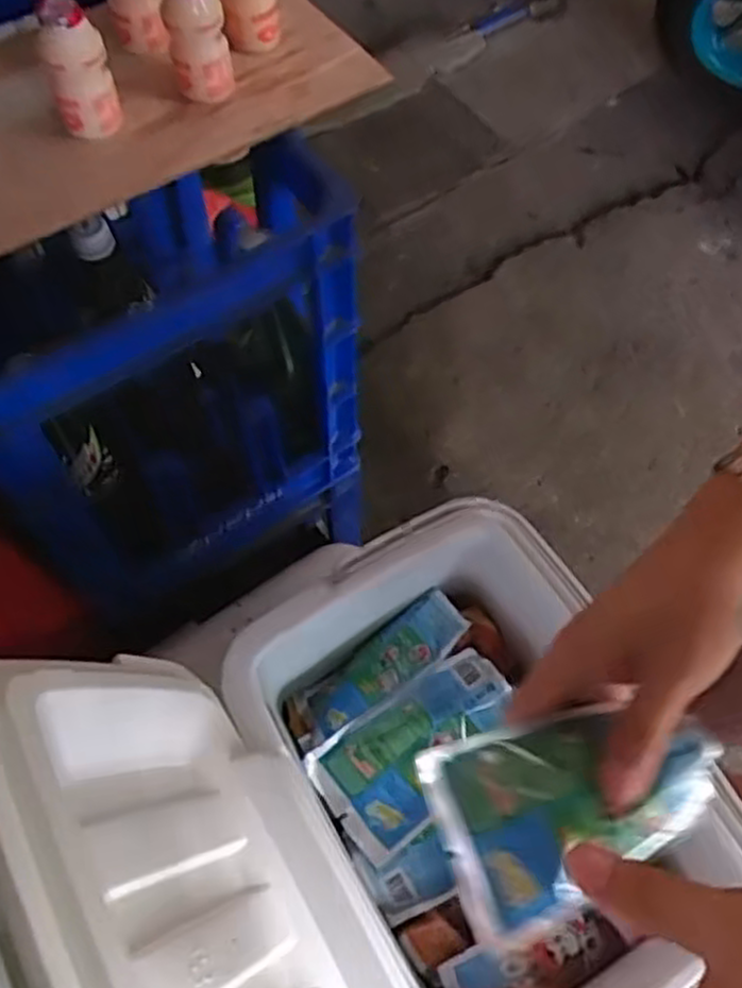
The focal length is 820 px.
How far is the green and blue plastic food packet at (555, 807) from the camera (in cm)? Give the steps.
Endpoints: (442, 844), (721, 747)
Actual size ~ 13.1 cm
Size in the image = sqrt((721 - 442)**2 + (844 - 747)**2) = 295 px
Distance = focal length * actual size / size in the image = 820 * 13.1 / 295 = 36.4 cm
